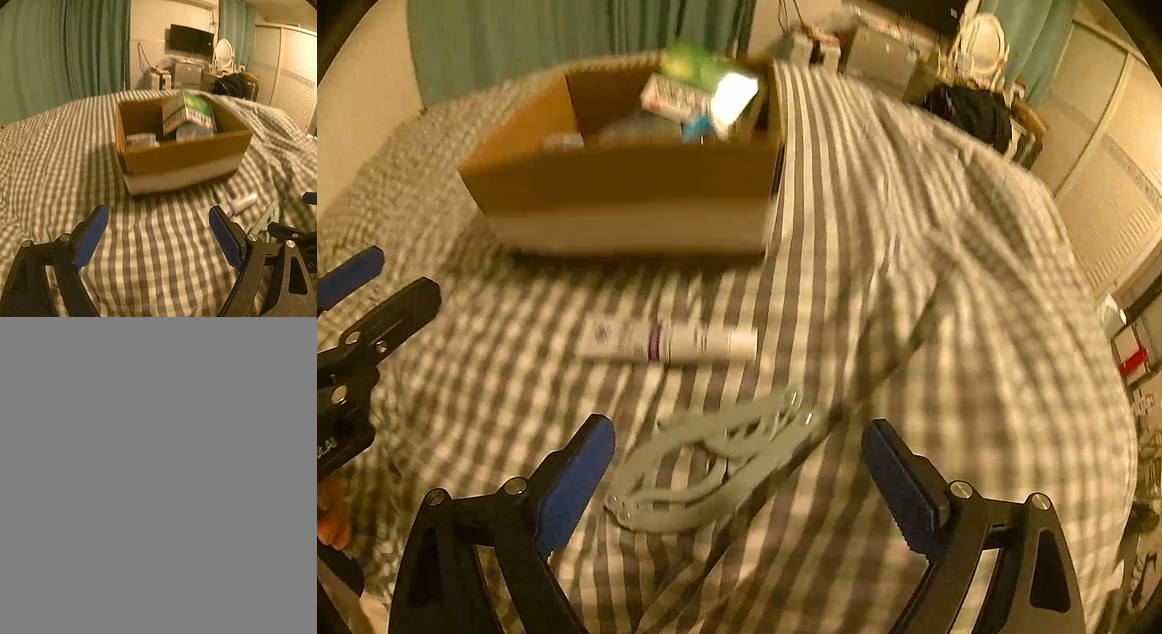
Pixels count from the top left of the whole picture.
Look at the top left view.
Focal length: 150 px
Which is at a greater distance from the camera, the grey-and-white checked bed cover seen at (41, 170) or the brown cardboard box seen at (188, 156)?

Farther: the grey-and-white checked bed cover

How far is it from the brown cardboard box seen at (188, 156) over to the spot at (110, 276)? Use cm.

It comes to 18.7 centimeters.

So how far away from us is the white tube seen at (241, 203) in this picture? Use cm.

It's 21.5 centimeters away.

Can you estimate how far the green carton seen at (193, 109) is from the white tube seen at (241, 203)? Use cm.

It comes to 19.2 centimeters.

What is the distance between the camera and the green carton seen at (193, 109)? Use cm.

Somewhere near 27.3 centimeters.

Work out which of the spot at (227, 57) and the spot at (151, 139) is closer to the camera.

The spot at (151, 139) is nearer the lens.

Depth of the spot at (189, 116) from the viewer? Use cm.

Depth: 26.0 centimeters.

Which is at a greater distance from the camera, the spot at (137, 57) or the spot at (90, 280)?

The spot at (137, 57), it's more distant.

